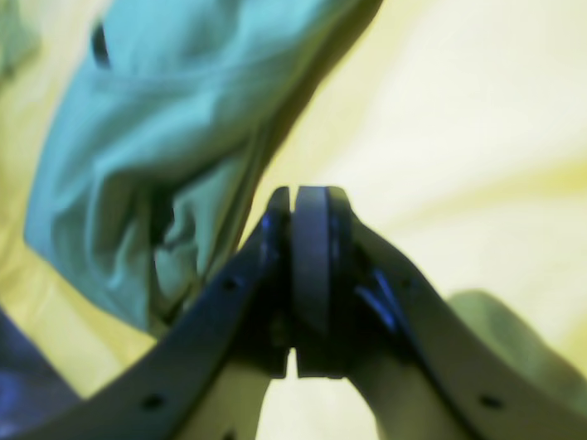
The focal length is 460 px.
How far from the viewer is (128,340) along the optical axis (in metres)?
0.264

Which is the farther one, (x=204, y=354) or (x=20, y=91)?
(x=20, y=91)

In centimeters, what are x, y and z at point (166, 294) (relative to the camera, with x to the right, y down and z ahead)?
(-7.1, 4.2, 25.6)

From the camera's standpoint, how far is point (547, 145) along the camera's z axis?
17.5 centimetres

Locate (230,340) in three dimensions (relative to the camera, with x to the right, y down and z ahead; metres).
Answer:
(-0.010, 0.019, 0.072)

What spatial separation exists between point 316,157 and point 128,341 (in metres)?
0.151

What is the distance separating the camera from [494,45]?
0.195 meters

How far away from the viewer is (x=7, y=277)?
0.340 metres

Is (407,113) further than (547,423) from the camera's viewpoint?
Yes

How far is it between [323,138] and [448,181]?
0.068m

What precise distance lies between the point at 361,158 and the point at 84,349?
20.4 cm

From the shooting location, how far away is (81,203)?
270 millimetres

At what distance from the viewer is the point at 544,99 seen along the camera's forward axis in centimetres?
18.0

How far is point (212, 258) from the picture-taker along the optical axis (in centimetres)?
25.1

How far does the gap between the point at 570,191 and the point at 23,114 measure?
399 millimetres

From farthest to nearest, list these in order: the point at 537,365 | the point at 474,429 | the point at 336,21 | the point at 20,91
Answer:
the point at 20,91, the point at 336,21, the point at 537,365, the point at 474,429

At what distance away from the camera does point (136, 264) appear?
26.5 cm

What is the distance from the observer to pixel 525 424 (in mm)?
53

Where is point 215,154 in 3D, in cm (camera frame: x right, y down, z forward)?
(-4.3, -3.6, 25.6)

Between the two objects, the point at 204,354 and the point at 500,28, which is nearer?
the point at 204,354

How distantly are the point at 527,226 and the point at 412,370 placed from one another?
128mm

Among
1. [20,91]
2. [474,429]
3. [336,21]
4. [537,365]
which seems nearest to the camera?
[474,429]

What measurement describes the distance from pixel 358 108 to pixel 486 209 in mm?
80
